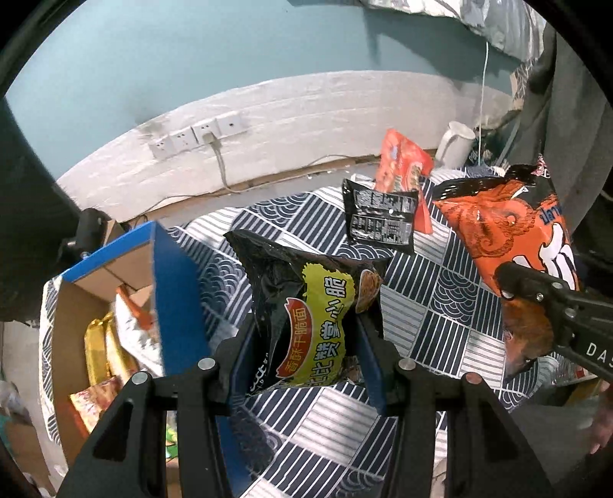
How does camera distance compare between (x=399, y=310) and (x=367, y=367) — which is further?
(x=399, y=310)

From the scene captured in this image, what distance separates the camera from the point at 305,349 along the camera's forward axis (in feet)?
0.291

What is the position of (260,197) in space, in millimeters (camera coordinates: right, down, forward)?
(-171, -234, 866)

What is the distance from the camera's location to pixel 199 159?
721 millimetres

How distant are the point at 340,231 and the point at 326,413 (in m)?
0.234

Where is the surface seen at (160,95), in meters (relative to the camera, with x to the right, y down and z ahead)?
(-0.431, -0.484, 0.474)

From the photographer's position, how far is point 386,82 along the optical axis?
59.7 centimetres

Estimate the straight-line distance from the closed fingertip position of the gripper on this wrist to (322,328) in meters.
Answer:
0.039

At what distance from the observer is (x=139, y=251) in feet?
0.810

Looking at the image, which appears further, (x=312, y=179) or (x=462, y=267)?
(x=312, y=179)

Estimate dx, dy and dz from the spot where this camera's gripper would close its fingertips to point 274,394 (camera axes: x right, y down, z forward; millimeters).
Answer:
(-32, 109, 87)

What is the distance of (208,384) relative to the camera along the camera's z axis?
0.067 m

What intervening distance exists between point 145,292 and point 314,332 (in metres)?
0.332

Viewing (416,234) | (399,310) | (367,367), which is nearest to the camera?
(367,367)

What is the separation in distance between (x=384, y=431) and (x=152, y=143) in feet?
3.033

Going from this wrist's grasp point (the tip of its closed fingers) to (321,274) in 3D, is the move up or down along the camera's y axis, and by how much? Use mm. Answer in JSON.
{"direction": "up", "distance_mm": 28}

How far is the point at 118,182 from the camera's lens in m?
0.662

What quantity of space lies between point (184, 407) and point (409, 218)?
1.022 feet

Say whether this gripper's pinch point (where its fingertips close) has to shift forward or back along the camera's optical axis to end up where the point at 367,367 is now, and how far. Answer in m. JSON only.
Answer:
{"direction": "back", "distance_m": 0.045}

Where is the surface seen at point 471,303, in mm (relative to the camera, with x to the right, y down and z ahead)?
(237, 65, 270)

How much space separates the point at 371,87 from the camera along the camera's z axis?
610mm

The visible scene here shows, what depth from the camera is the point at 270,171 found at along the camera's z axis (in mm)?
856

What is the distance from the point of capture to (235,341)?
8.8 centimetres

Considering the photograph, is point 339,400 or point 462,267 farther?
point 462,267

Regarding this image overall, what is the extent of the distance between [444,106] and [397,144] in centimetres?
72.7

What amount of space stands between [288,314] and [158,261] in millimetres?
182

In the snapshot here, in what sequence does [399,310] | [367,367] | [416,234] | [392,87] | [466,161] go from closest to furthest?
[367,367] < [399,310] < [416,234] < [392,87] < [466,161]
